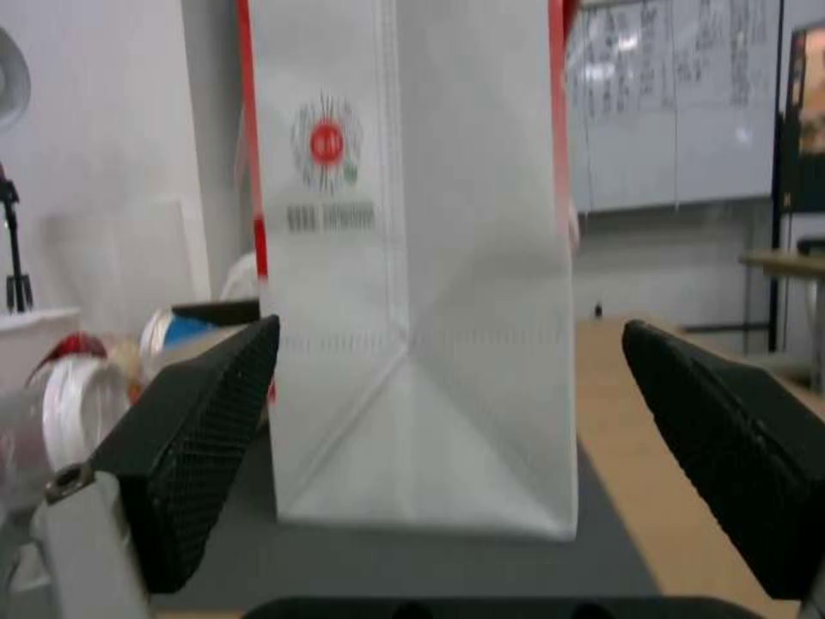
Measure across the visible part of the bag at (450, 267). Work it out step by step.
Actual span ~ 18.4 cm
Opposite edges: (259, 276), (572, 262)
Span in the image = sqrt((572 - 259)**2 + (276 - 262)**2) = 313 px
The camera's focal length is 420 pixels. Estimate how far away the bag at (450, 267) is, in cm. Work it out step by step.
Depth = focal length * actual span / span in the image = 420 * 18.4 / 313 = 24.7 cm
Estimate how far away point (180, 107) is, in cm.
83.1
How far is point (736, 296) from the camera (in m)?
2.770
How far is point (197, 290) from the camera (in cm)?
84.4
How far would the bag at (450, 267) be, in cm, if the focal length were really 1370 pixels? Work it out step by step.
Depth = focal length * actual span / span in the image = 1370 * 18.4 / 313 = 80.5 cm
